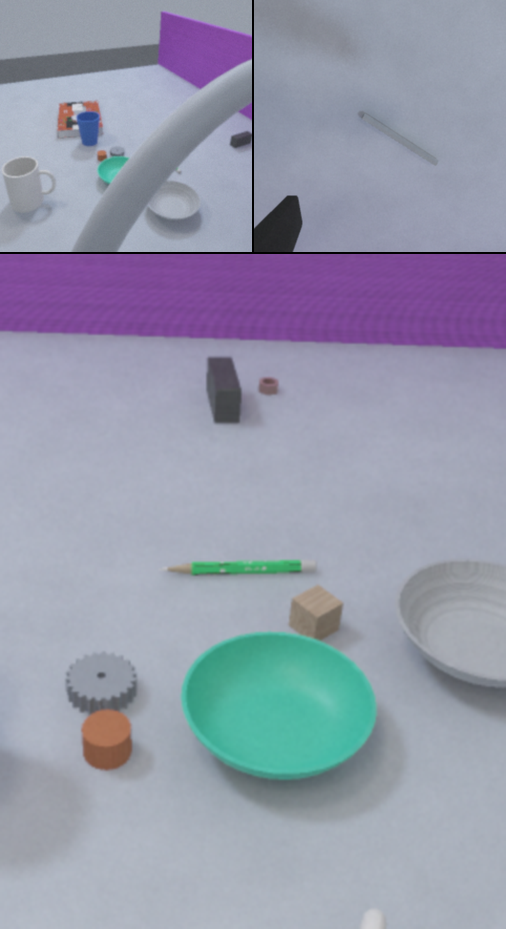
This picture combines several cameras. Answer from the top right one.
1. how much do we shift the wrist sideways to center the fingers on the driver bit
left: 0.4 inches
